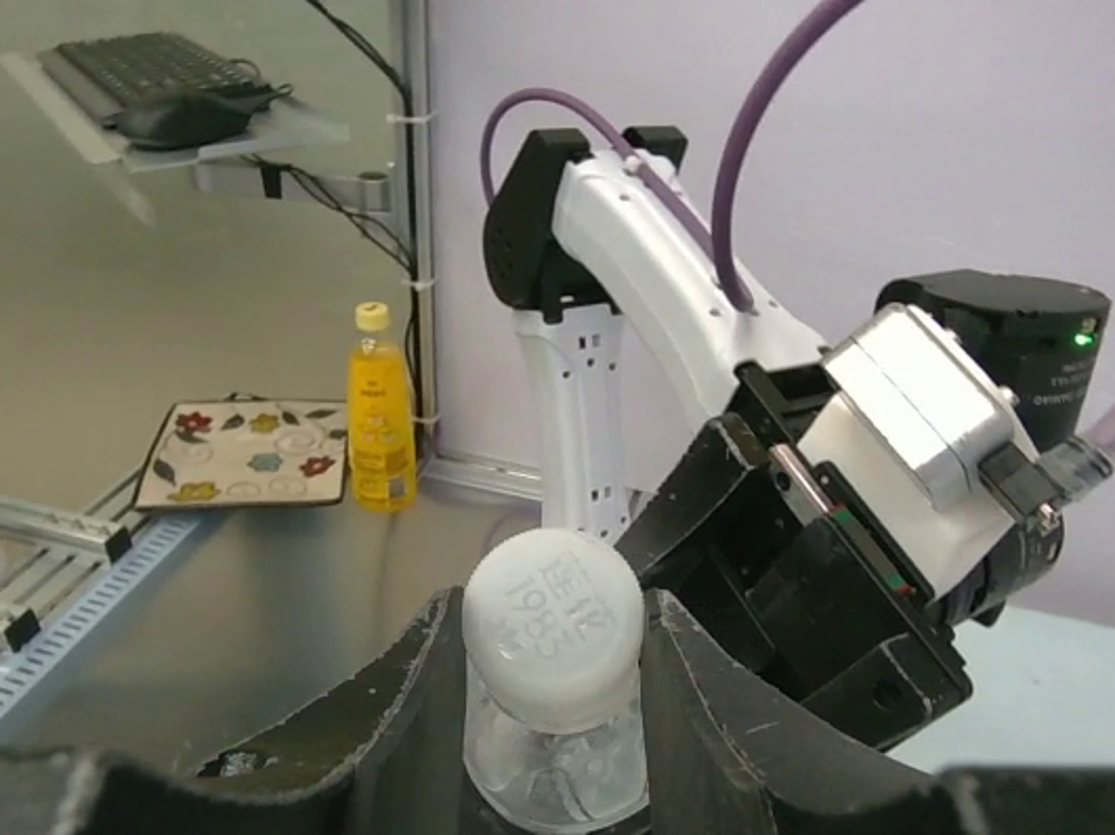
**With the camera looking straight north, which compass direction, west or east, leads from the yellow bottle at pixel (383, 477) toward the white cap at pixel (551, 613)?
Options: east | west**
east

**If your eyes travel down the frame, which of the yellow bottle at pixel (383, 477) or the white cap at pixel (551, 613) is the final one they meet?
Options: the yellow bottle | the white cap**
the white cap

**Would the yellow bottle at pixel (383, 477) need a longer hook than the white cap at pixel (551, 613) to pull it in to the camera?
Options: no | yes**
yes

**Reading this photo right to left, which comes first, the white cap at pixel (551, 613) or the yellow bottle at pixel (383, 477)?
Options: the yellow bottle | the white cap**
the white cap

